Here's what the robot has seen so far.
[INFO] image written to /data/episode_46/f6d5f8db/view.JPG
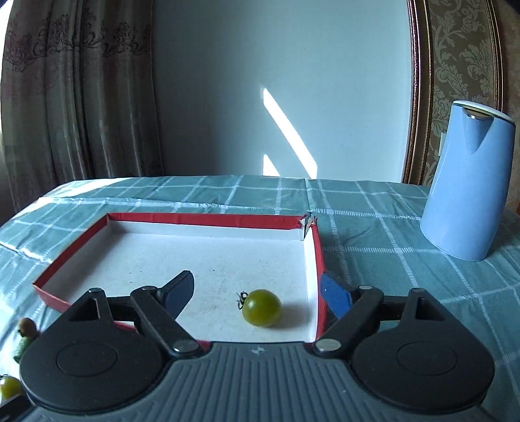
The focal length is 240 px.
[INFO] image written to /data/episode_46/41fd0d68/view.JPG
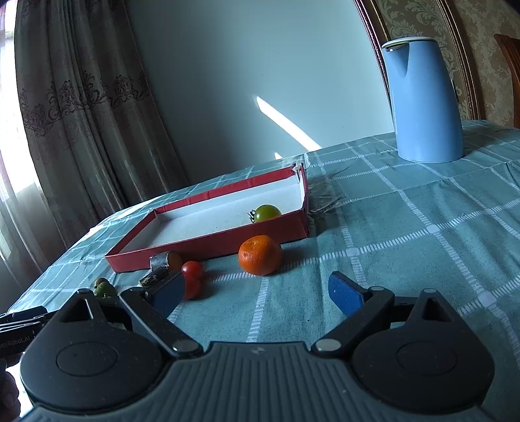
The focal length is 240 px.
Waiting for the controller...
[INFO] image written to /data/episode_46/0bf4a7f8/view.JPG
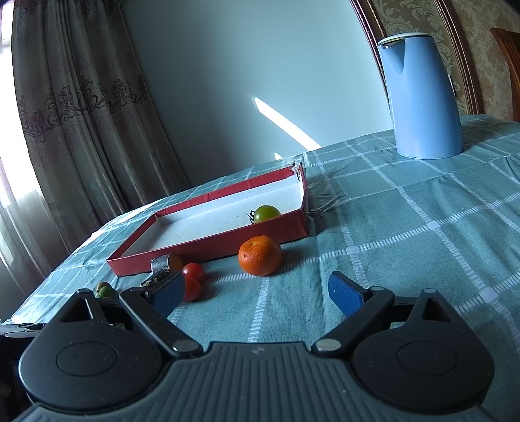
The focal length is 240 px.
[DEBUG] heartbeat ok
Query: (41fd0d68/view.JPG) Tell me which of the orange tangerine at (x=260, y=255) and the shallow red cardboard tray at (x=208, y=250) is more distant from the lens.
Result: shallow red cardboard tray
